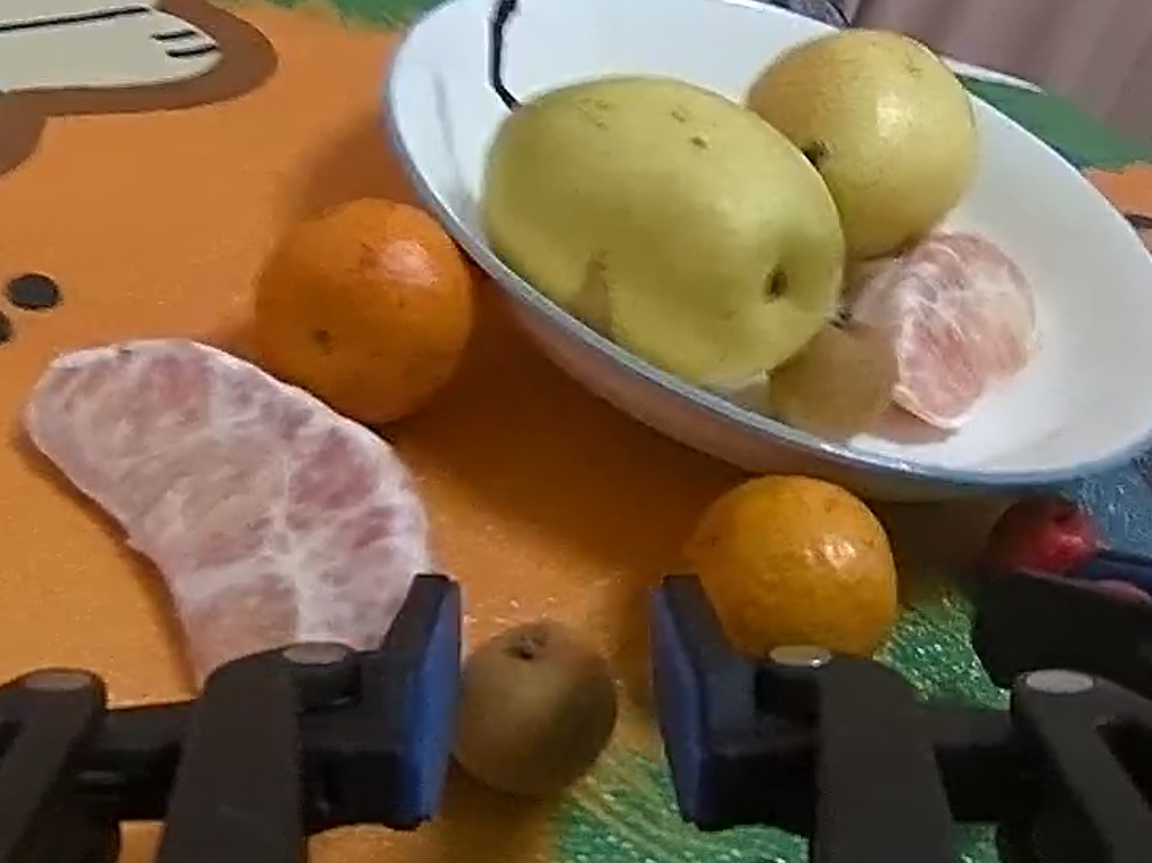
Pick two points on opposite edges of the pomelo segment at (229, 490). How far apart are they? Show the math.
Real span ≈ 4.2 cm
Opposite edges: (137, 557), (337, 414)
Span in the image = √((337 - 137)² + (557 - 414)²) = 246 px
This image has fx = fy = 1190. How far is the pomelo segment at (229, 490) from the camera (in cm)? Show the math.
Distance from the camera = focal length · real span / span in the image = 1190 · 4.2 / 246 = 20.3 cm
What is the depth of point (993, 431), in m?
0.26
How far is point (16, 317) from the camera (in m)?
0.23
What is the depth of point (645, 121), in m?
0.22
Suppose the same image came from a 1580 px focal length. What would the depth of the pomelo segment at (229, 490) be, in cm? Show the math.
Distance from the camera = focal length · real span / span in the image = 1580 · 4.2 / 246 = 27.0 cm
